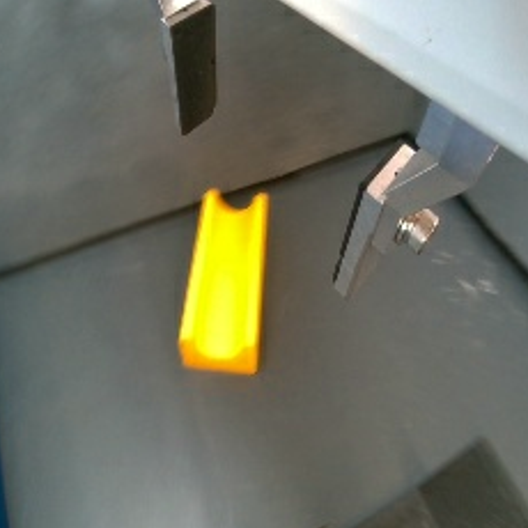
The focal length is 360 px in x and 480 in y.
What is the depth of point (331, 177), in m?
0.330
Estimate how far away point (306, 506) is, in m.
0.199
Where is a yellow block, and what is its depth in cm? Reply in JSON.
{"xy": [221, 327], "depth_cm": 23.7}
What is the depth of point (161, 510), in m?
0.199
